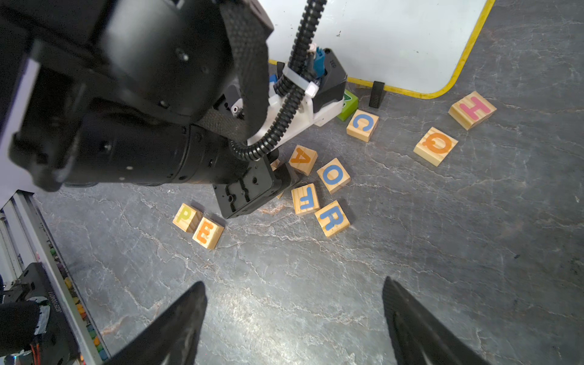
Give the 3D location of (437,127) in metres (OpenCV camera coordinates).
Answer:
(0.170, -0.055, 0.240)

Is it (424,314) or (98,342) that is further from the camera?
(98,342)

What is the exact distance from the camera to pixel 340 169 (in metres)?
0.24

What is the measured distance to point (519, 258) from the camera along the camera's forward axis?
0.18 m

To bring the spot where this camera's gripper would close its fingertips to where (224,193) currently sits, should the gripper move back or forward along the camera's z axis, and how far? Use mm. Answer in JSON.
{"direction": "forward", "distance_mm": 90}

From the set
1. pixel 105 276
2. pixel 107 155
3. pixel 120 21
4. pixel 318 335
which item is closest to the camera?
pixel 120 21

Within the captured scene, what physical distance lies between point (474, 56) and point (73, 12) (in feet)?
1.20

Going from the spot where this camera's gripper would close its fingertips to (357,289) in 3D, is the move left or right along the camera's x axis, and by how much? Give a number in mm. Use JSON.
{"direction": "right", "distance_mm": 66}

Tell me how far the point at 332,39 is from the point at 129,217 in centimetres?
39.6

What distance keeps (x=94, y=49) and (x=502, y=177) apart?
31.4 centimetres

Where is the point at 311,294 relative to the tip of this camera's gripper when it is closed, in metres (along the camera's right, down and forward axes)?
(0.020, 0.068, 0.128)

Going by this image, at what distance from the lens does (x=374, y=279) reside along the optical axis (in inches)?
8.30

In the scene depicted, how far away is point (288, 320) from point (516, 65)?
376mm

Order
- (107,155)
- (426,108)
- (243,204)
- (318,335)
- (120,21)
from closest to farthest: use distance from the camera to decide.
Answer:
(120,21)
(107,155)
(243,204)
(318,335)
(426,108)

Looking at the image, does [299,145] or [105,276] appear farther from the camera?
[105,276]

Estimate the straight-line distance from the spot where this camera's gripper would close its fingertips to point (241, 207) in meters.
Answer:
0.10

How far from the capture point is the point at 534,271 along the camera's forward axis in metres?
0.18

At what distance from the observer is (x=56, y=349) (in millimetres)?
289

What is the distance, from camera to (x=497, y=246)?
191 mm

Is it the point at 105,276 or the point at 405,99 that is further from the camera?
the point at 105,276

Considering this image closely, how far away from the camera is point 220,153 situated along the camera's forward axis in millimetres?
147

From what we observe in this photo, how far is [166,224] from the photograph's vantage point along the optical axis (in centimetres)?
31.0

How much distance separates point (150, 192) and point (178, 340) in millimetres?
326

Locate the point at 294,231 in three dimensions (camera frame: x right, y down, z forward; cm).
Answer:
(0.2, 6.0, 25.1)

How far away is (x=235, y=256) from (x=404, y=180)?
222mm

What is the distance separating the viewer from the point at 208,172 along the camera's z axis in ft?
0.47

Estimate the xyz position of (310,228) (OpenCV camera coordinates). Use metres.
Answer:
(0.021, 0.057, 0.246)
